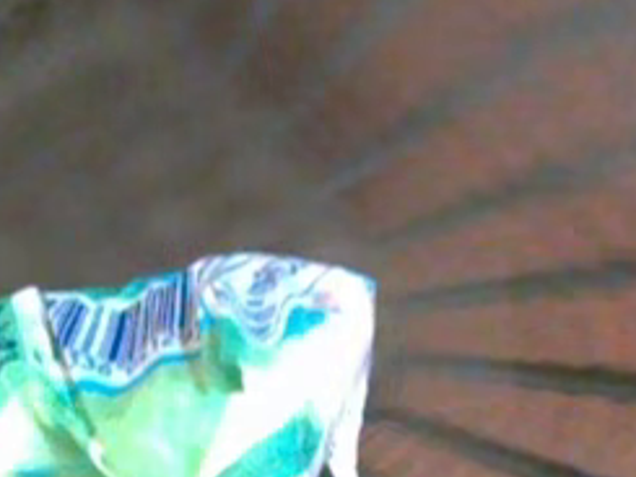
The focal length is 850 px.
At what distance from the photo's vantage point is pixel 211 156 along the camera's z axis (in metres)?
0.396

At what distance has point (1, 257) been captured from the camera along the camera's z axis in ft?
1.197

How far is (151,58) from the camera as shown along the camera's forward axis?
392mm

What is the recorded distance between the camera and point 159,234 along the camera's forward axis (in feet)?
1.269

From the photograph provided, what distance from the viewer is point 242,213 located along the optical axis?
397mm

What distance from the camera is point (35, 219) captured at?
371 millimetres

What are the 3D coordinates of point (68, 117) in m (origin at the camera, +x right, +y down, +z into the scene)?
(-0.115, -0.056, 0.379)

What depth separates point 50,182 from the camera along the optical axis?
0.375m

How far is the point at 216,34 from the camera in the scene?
36.2 cm

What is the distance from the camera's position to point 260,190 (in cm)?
40.0
